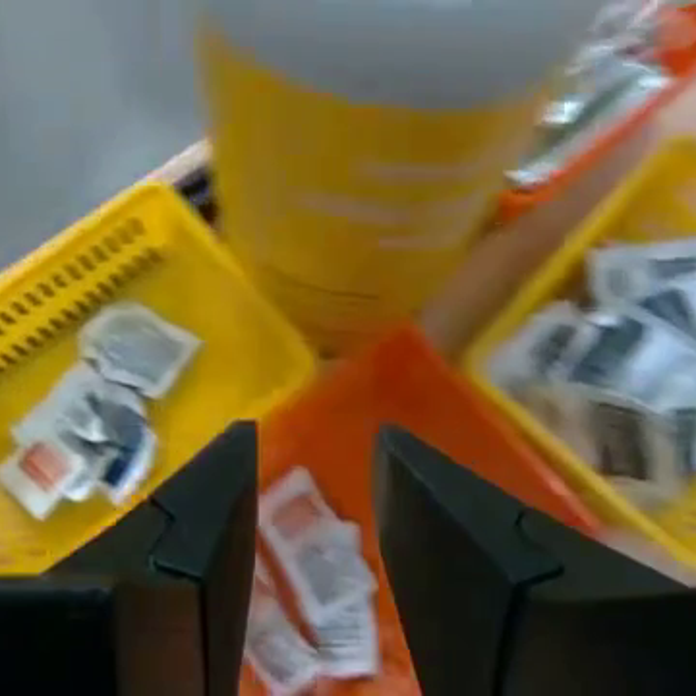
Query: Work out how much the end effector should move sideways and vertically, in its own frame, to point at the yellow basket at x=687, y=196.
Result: right by 18.6cm / up by 2.6cm
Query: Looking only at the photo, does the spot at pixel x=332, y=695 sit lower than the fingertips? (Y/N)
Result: Y
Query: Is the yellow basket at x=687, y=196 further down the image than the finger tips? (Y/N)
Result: N
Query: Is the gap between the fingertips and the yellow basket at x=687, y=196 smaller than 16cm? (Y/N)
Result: N
